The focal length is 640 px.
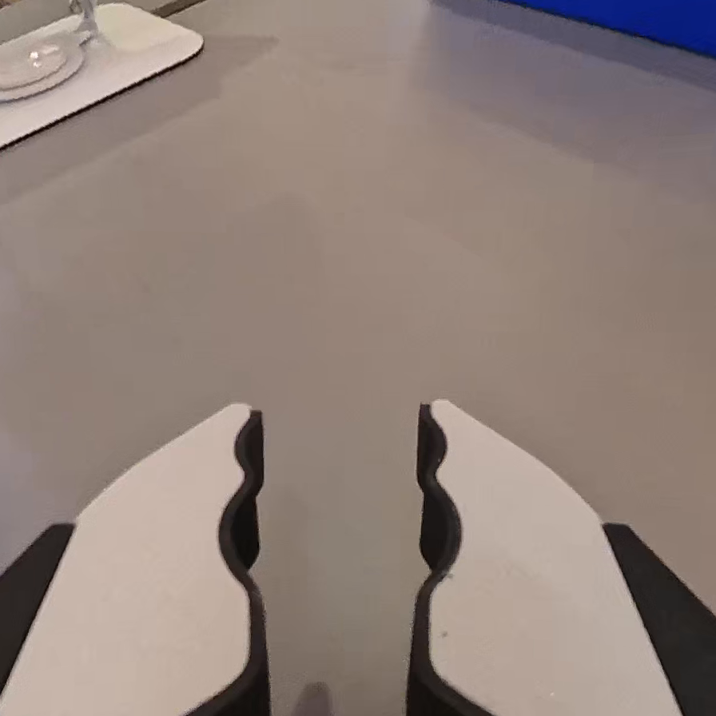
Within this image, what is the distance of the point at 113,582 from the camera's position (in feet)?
0.258

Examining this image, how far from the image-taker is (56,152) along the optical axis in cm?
42.2

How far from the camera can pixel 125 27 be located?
0.545 meters

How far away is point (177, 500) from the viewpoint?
0.095 m

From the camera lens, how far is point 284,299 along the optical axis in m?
0.290

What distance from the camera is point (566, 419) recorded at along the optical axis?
0.731ft

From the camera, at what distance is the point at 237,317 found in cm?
28.5

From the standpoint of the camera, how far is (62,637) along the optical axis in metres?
0.070
